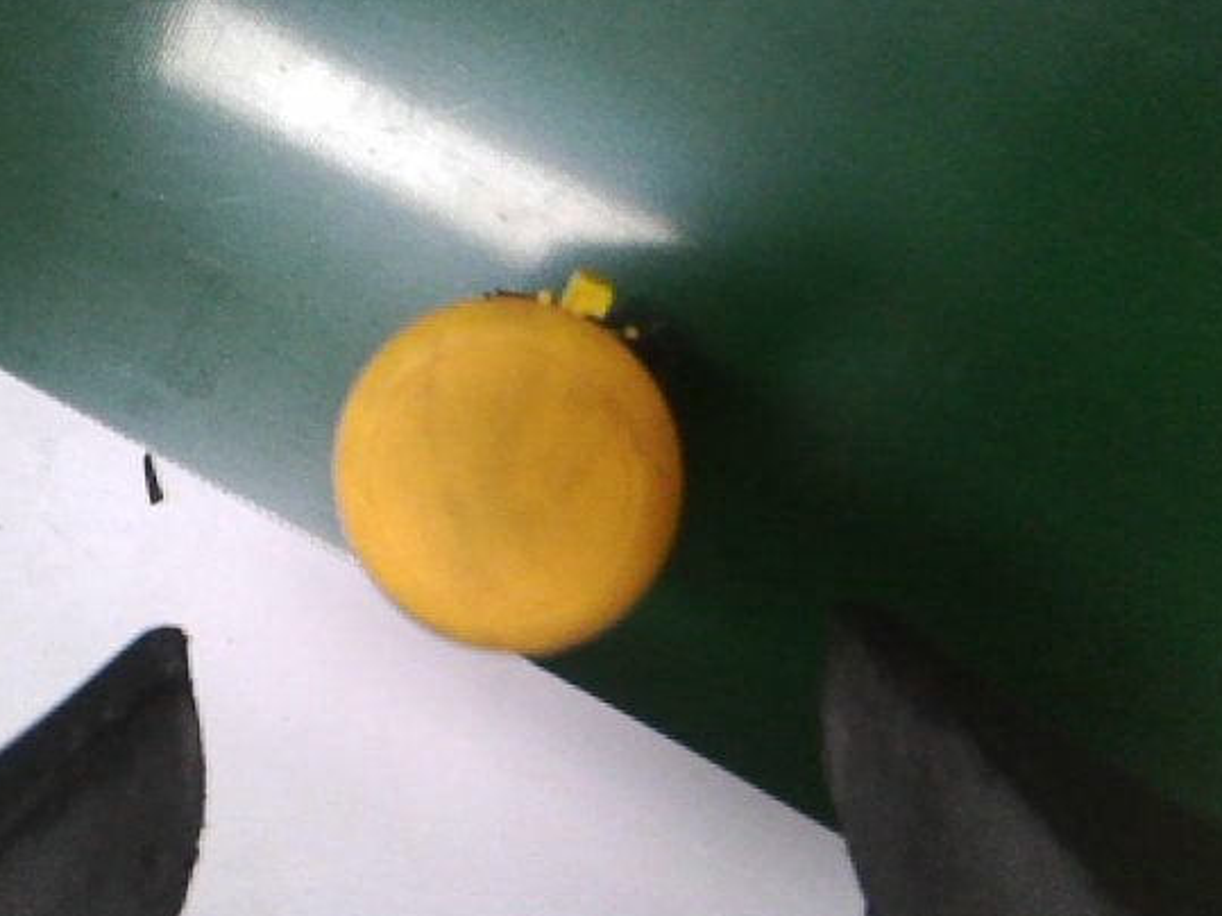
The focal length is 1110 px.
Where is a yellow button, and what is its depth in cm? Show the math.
Position in the image: (511, 475)
Edges: (345, 404), (670, 543)
Apparent span = sqrt((670 - 345)**2 + (543 - 404)**2) = 353 px
Real span ~ 4.0 cm
Depth = focal length * real span / apparent span = 1110 * 4.0 / 353 = 12.6 cm
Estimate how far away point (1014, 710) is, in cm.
8.9
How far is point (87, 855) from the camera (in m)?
0.086
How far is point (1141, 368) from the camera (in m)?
0.179
